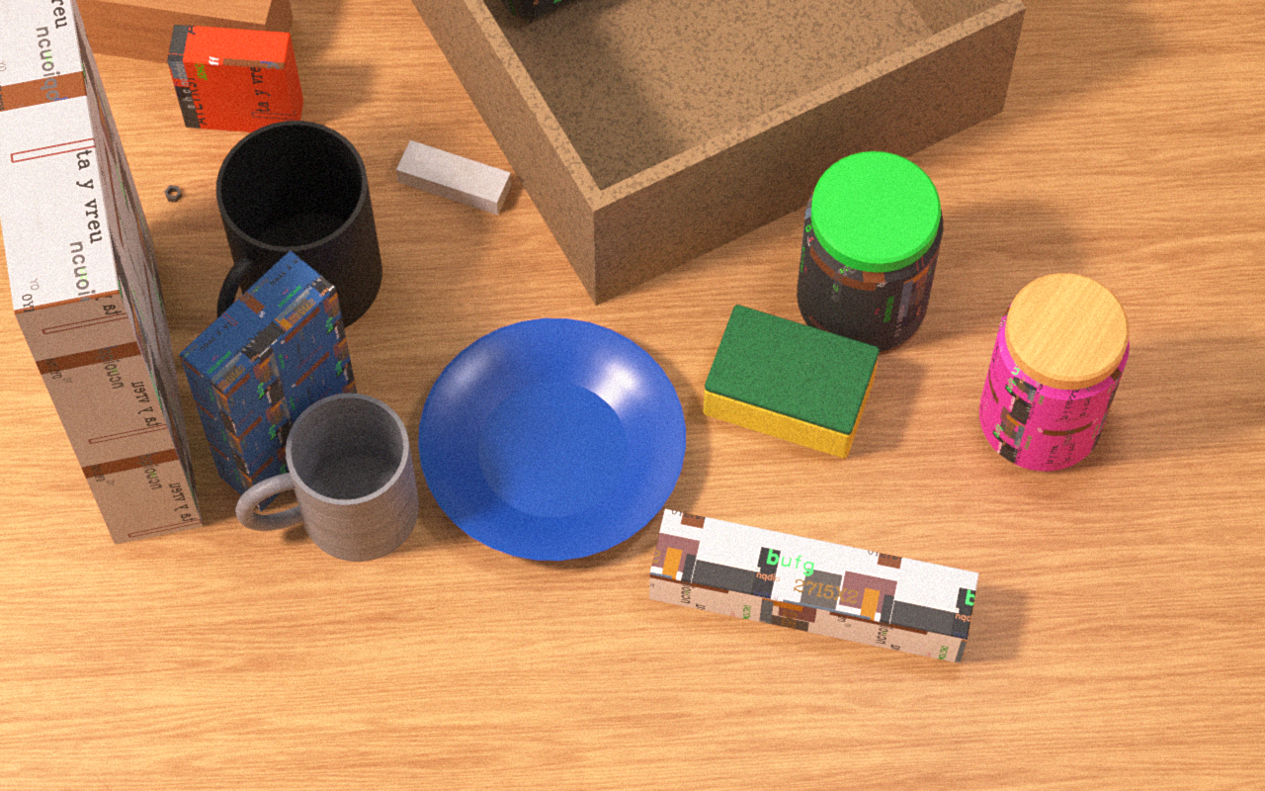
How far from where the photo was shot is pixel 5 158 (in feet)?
4.712

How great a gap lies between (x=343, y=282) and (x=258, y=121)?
0.158 meters

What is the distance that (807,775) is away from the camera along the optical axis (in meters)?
1.604

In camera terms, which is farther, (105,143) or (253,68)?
(253,68)

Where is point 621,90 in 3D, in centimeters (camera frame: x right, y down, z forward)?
(-0.7, -19.9, 180.4)

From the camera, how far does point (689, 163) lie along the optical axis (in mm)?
1645

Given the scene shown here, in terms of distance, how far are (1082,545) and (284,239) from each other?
0.534 metres

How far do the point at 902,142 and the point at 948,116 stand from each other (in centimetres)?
3.4

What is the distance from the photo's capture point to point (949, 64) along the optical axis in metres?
1.705

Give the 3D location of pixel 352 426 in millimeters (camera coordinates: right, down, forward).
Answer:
(-167, 19, 1651)

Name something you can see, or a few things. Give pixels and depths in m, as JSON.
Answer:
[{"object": "jar", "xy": [870, 249], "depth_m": 1.621}]

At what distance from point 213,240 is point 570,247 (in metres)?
0.229

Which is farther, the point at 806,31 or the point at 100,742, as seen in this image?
the point at 806,31

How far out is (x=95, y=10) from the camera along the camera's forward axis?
1772 mm

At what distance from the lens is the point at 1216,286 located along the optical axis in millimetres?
1744

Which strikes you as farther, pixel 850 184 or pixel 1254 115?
pixel 1254 115

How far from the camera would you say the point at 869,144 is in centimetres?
174.2

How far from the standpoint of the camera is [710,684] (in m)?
1.629
